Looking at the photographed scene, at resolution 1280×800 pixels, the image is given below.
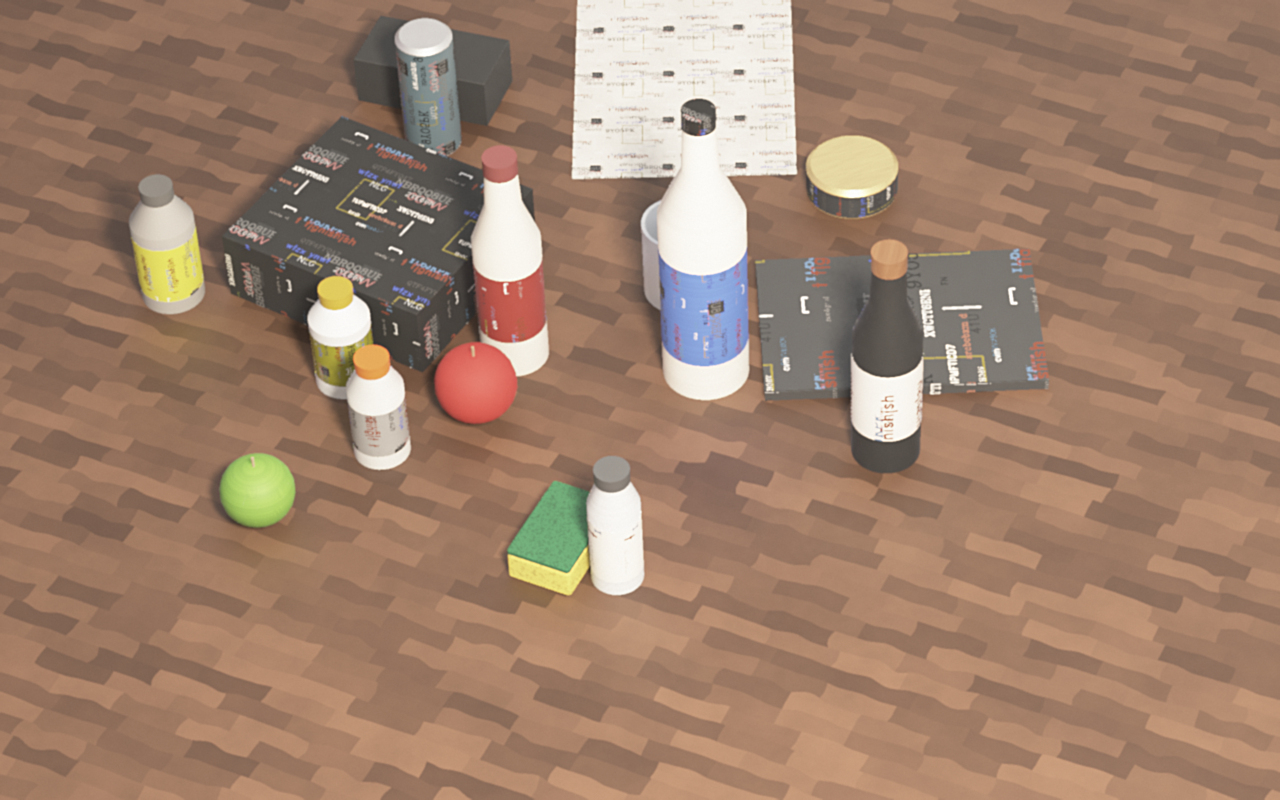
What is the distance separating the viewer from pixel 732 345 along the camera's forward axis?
3.169m

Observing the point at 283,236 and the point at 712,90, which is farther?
the point at 712,90

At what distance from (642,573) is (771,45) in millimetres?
709

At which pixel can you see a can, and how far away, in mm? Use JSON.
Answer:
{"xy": [428, 85], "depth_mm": 3375}

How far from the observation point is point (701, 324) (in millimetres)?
3140

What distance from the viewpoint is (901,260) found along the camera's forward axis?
9.788 ft

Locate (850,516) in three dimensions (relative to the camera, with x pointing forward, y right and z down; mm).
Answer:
(3098, 179, 99)

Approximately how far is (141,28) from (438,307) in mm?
568

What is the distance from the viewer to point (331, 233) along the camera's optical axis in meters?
3.267

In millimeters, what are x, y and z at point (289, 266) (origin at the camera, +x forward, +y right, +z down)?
(3245, -312, -119)

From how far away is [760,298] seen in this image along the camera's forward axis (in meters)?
3.277

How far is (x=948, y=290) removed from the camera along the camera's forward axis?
3.276 m

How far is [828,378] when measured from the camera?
3202 mm

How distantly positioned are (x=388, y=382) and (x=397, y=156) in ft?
1.034

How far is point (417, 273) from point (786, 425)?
0.355 m

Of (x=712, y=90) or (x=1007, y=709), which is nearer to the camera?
(x=1007, y=709)

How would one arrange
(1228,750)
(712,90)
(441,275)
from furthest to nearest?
(712,90) > (441,275) > (1228,750)

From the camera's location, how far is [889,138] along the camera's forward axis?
3443 millimetres
